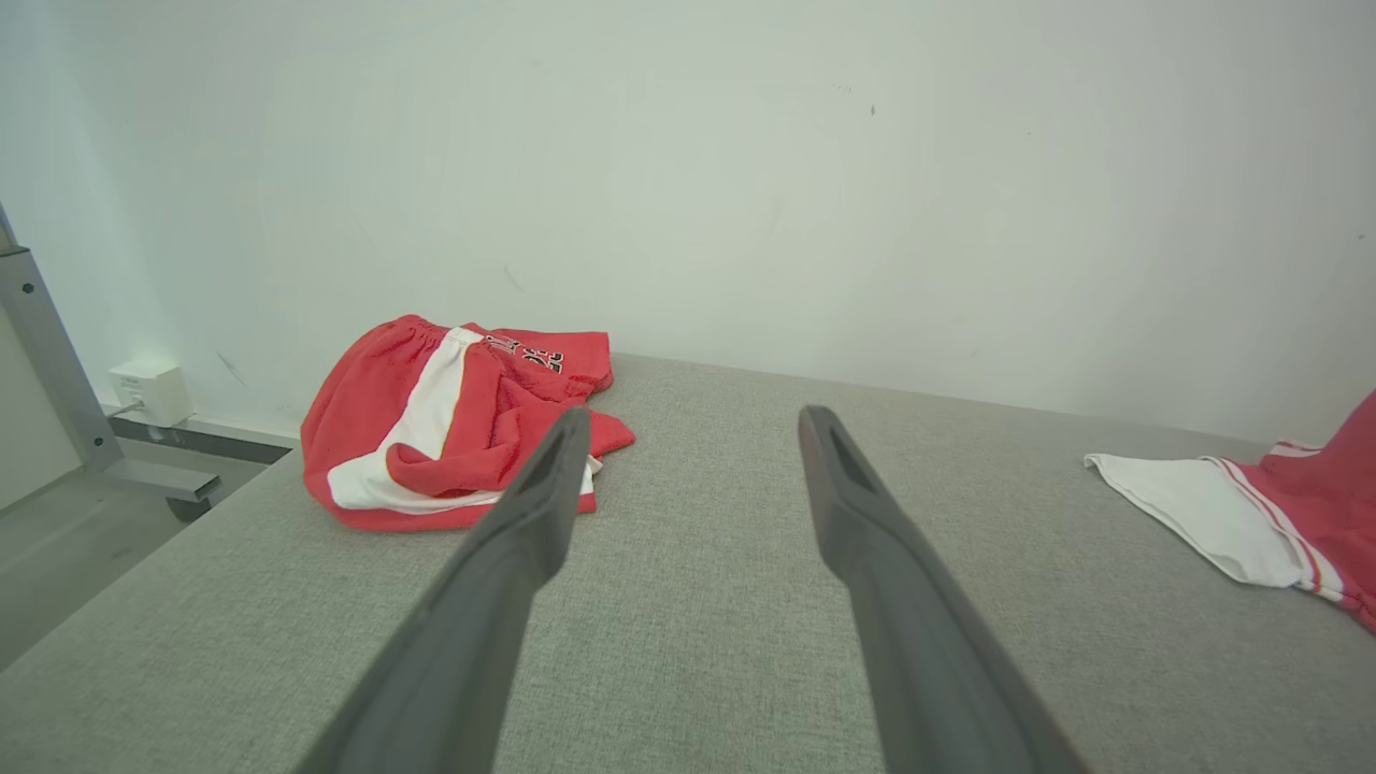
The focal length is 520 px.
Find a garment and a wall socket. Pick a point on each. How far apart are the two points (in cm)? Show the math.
Garment: pixel (442, 401), depth ≈ 33.7 cm
Wall socket: pixel (145, 380), depth ≈ 74.5 cm
Offset across the image ≈ 66.6 cm
Depth offset = 74.5 − 33.7 = 40.8 cm
Straight-line distance = √(offset across the image² + depth offset²) = √(66.6² + 40.8²) = 78.1 cm
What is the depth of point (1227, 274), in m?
0.549
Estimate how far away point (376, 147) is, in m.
0.599
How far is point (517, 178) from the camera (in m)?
0.597
